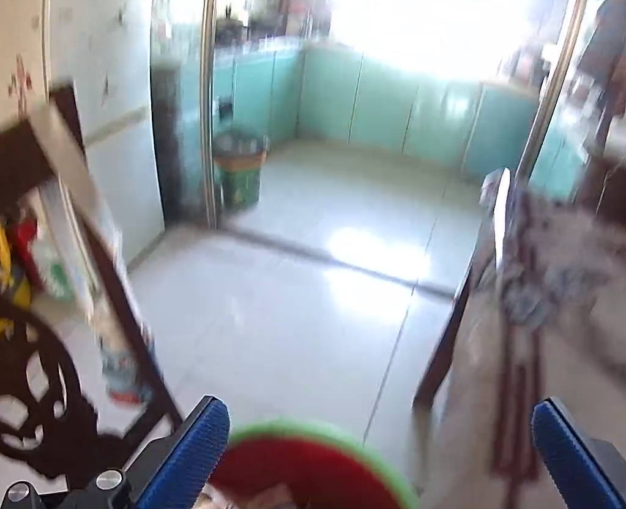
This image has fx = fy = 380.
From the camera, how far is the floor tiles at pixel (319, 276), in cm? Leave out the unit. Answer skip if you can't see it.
154
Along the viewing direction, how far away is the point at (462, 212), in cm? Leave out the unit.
206
